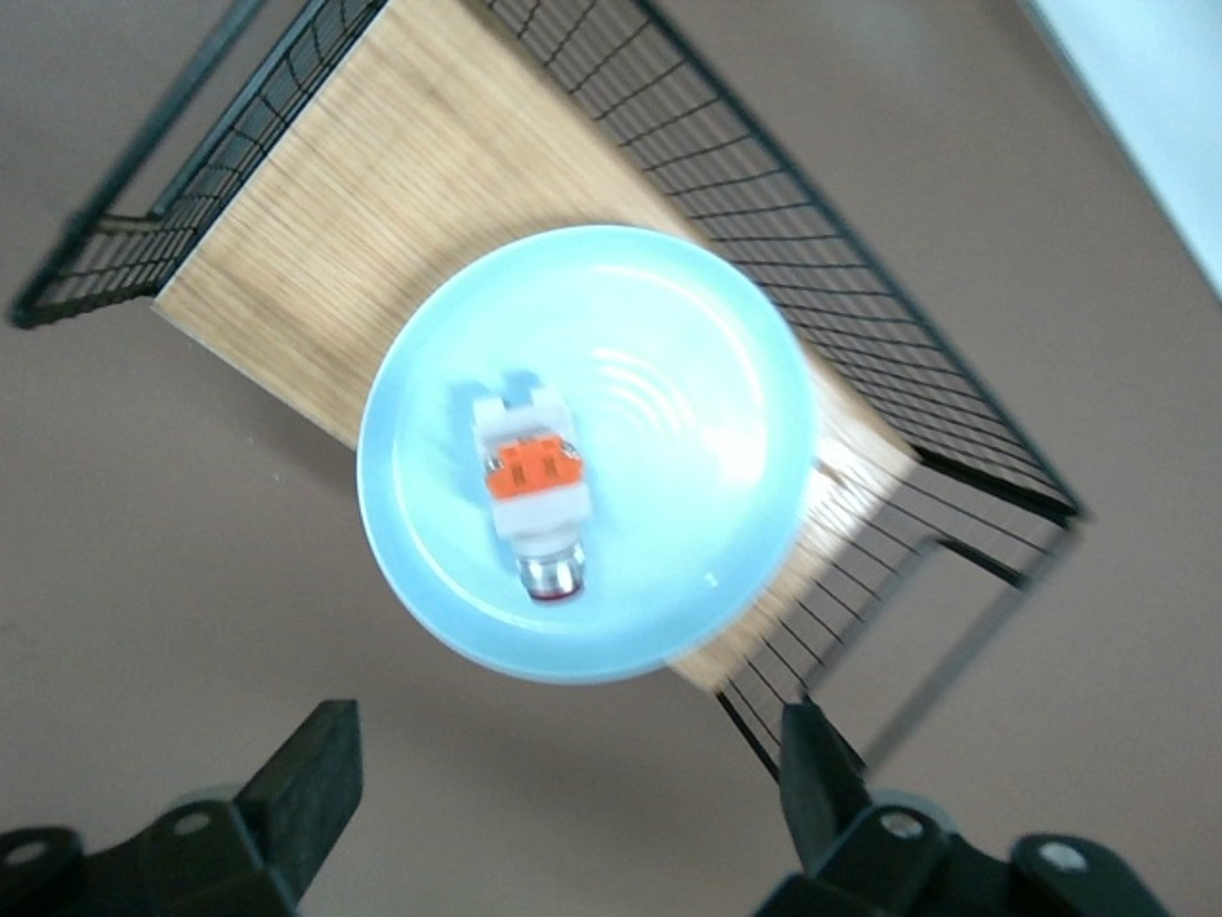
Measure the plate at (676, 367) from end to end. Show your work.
Physical size ≈ 18.3 cm
Endpoints: (358, 453), (812, 453)
Size in the image = 812 - 358 = 454 px
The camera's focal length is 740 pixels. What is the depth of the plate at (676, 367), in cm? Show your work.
Distance = focal length × physical size / size in the image = 740 × 18.3 / 454 = 29.8 cm
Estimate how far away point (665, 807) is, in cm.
57.6
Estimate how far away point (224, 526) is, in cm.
43.0
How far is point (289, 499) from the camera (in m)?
0.43
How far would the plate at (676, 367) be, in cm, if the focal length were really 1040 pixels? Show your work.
Distance = focal length × physical size / size in the image = 1040 × 18.3 / 454 = 41.9 cm
